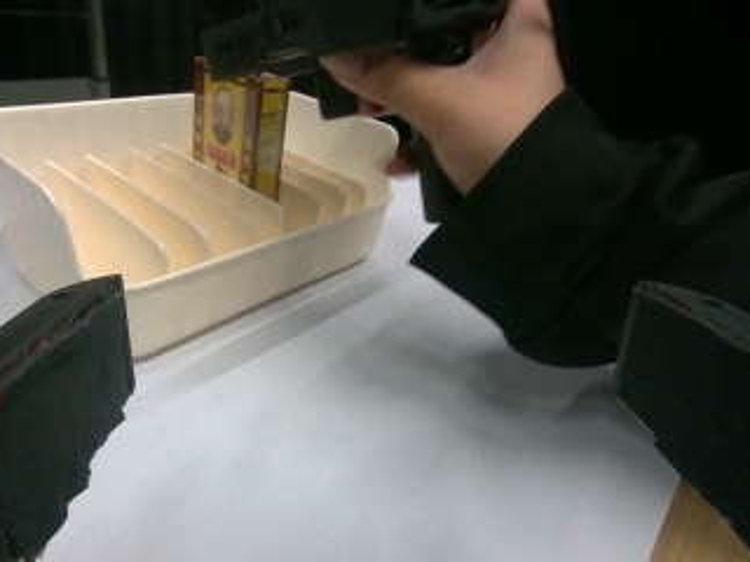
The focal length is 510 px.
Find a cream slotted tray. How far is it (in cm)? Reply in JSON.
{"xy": [108, 204], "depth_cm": 26.0}
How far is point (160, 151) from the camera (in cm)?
34.7
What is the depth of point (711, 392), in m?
0.07
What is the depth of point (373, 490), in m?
0.21
